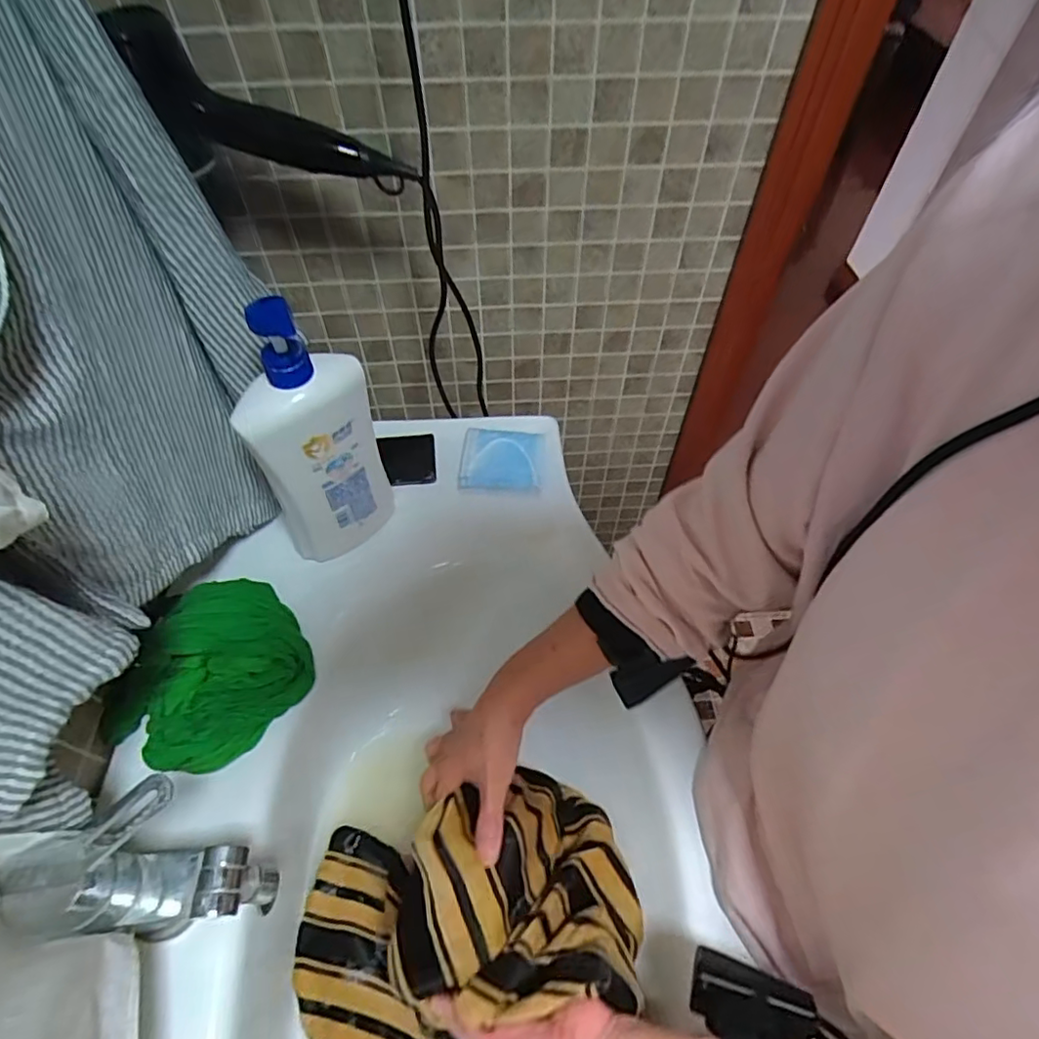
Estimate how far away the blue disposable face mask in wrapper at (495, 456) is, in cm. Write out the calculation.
Edge pixels: (460, 460), (540, 460)
Physical span ~ 9.4 cm
Span in pixels = 540 - 460 = 80 px
Focal length ~ 590 px
Depth = focal length * physical span / span in pixels = 590 * 9.4 / 80 = 69.3 cm
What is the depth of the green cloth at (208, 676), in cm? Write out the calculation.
Edge pixels: (107, 744), (271, 586)
Physical span ~ 19.7 cm
Span in pixels = sqrt((271 - 107)**2 + (744 - 586)**2) = 228 px
Depth = focal length * physical span / span in pixels = 590 * 19.7 / 228 = 51.0 cm
